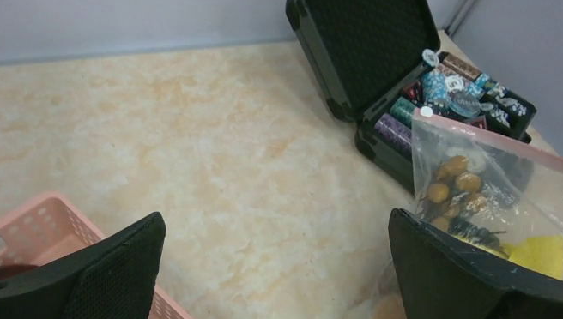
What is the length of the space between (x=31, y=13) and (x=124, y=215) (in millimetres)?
360

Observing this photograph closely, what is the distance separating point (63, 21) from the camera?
591 mm

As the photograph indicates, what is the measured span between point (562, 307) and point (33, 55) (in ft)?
2.42

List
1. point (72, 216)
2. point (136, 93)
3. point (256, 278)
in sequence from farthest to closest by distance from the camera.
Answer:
point (136, 93), point (256, 278), point (72, 216)

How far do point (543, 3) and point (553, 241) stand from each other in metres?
0.66

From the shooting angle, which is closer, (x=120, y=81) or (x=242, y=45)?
(x=120, y=81)

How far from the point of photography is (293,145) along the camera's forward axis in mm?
593

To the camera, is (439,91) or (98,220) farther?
(439,91)

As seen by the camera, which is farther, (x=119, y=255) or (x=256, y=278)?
(x=256, y=278)

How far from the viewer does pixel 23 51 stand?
1.965ft

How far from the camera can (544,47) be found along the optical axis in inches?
30.37

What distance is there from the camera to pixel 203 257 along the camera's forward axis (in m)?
0.46

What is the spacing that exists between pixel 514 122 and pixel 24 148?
31.13 inches

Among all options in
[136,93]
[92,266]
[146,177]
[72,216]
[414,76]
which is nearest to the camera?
[92,266]

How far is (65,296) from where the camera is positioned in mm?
77

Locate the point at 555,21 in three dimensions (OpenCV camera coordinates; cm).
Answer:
(54.6, -27.4, 74.2)

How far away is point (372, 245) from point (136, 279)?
441 millimetres

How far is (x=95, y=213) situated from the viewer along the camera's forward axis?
0.46 m

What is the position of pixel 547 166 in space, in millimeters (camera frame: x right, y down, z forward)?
(222, 6, 308)

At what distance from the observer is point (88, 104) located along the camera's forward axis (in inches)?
22.10

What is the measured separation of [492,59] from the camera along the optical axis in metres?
0.88

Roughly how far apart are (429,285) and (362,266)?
1.322 feet

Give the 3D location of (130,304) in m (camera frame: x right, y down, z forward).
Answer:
(-0.046, 0.044, 0.111)
